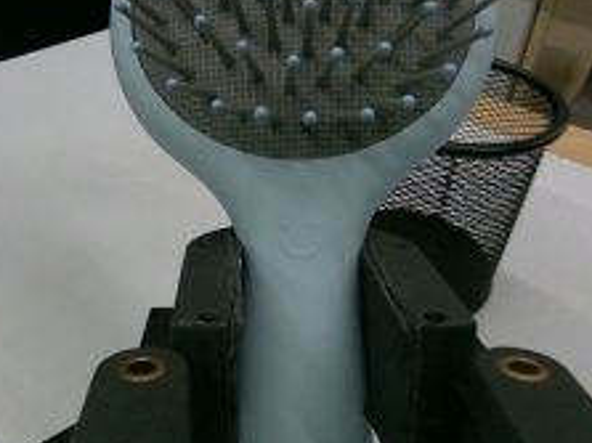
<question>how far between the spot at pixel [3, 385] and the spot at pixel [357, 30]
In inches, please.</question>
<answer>8.3</answer>
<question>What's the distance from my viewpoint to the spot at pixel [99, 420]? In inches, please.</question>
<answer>2.3</answer>
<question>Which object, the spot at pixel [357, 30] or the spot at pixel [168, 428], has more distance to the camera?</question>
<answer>spot at pixel [357, 30]</answer>
